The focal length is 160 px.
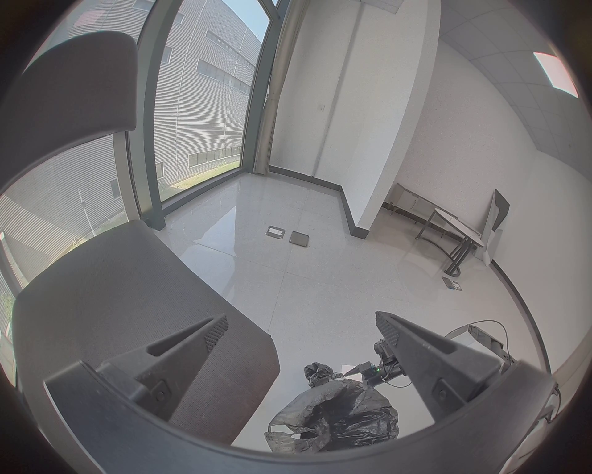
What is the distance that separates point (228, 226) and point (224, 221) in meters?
0.07

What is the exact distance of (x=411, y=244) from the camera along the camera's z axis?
4.857ft

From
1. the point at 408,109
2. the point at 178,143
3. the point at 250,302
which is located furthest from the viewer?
the point at 178,143

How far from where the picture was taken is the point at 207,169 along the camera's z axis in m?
1.33

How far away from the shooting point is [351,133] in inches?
71.69

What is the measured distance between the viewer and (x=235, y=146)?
167.1 cm

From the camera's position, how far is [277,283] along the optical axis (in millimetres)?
740

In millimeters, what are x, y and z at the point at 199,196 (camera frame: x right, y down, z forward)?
(-821, -351, 1199)

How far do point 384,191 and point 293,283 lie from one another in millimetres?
927

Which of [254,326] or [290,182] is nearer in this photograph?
[254,326]

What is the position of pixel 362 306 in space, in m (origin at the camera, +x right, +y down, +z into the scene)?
(0.337, 0.349, 0.738)

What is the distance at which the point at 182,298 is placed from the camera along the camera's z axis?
0.15 meters

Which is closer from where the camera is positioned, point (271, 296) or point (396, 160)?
point (271, 296)

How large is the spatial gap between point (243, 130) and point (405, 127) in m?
1.75

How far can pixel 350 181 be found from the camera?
71.11 inches

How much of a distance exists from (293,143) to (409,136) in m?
1.58

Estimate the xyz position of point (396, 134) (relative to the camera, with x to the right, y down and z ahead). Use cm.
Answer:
(66.7, -69.0, 83.5)

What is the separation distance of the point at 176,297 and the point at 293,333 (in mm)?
528

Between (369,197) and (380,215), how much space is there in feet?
3.16

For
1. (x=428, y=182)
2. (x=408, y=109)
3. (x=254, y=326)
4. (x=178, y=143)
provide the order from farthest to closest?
(x=428, y=182), (x=178, y=143), (x=408, y=109), (x=254, y=326)

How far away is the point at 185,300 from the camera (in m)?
0.15

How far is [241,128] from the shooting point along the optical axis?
162.5cm

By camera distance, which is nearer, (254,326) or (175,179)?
(254,326)
